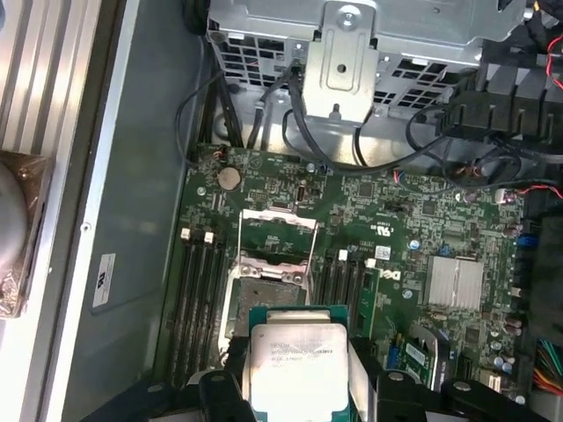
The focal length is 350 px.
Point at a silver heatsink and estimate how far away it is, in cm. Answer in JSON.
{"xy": [454, 281], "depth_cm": 29.7}
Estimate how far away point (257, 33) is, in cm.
24.4
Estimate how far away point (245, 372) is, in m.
0.132
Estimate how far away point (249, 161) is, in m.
0.318
